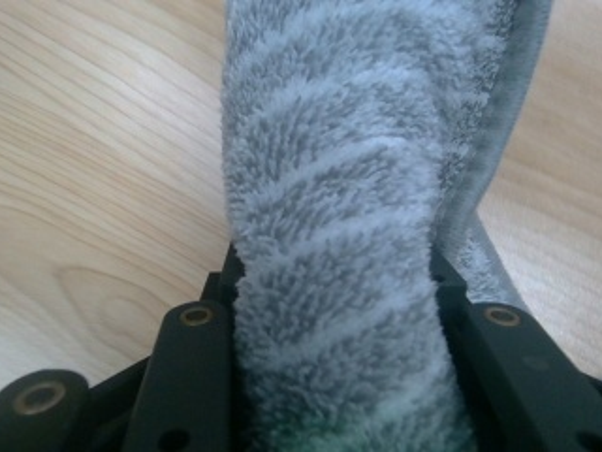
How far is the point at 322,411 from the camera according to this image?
0.064 metres

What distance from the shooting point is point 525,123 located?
158 millimetres

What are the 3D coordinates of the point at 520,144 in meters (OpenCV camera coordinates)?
(0.083, -0.031, 0.156)

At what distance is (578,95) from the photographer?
161mm

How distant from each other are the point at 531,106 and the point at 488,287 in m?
0.082

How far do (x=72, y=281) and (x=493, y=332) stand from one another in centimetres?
13.4

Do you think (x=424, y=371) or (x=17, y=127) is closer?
(x=424, y=371)

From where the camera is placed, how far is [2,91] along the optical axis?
0.511 feet

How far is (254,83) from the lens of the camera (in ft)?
0.260

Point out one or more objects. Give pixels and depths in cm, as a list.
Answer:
- bunched grey striped terry cloth (341, 189): 7.0 cm

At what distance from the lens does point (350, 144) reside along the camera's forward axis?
0.072 metres

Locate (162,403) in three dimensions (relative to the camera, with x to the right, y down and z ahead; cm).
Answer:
(-1.8, 2.3, 5.3)

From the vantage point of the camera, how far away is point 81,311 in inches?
5.46

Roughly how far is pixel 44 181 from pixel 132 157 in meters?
0.034

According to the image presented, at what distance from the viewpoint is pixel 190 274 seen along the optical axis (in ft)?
0.468

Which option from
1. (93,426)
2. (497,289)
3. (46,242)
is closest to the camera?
(93,426)

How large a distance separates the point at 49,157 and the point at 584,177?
0.656 feet

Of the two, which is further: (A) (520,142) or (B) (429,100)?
(A) (520,142)
